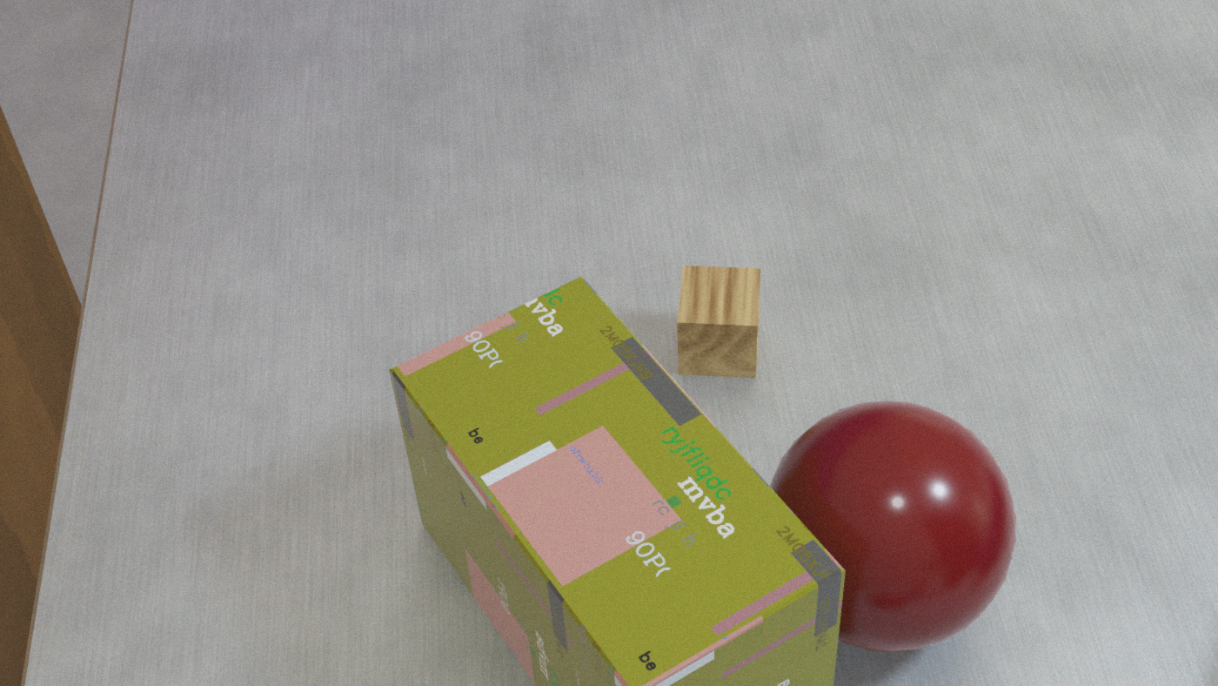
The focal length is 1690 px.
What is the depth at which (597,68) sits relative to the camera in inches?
26.87

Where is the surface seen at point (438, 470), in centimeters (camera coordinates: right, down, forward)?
(-4.9, 3.6, 48.1)

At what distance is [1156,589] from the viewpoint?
50.8 centimetres

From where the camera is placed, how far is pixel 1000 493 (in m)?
0.464

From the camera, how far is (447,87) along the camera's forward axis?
679 millimetres

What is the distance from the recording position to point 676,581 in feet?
1.400

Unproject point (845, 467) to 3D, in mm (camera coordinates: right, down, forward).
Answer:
(64, 34, 458)

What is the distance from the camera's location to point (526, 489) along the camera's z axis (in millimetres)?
448

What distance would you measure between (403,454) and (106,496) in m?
0.096

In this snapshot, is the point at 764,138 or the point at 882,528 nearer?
the point at 882,528

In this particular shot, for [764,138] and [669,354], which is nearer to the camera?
[669,354]

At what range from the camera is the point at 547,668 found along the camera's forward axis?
1.545ft

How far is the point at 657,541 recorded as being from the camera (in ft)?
1.428

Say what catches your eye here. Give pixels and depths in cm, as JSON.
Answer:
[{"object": "block", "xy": [719, 321], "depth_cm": 55.2}]

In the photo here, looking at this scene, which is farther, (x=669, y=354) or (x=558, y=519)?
(x=669, y=354)

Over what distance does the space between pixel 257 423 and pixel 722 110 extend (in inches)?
8.73

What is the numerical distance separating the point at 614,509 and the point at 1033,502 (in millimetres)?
158

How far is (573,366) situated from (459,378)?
32mm
